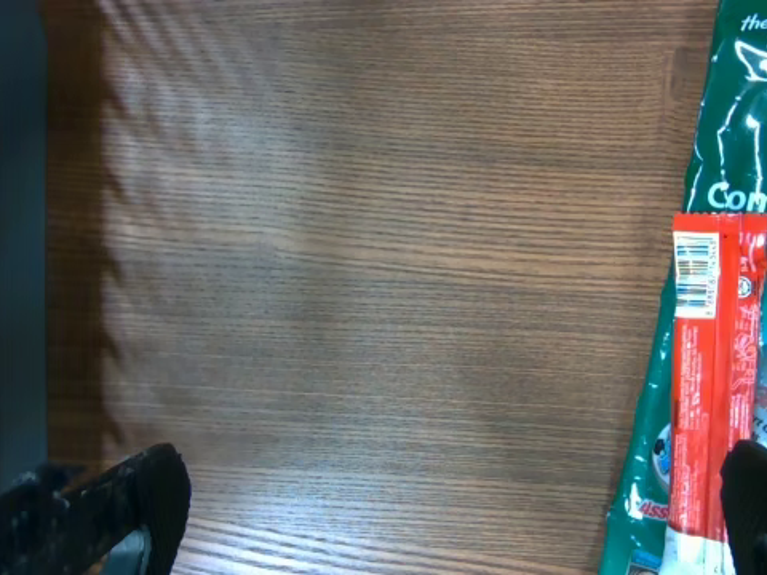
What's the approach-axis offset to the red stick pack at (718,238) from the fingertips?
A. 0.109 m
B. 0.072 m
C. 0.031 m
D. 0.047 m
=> A
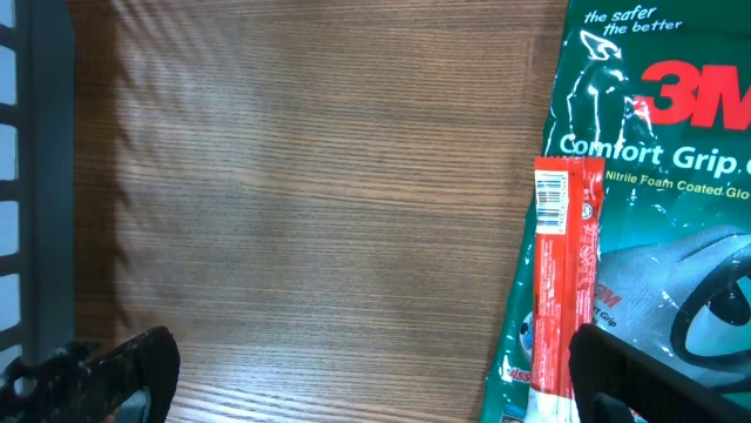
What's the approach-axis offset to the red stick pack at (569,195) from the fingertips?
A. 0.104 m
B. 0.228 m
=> A
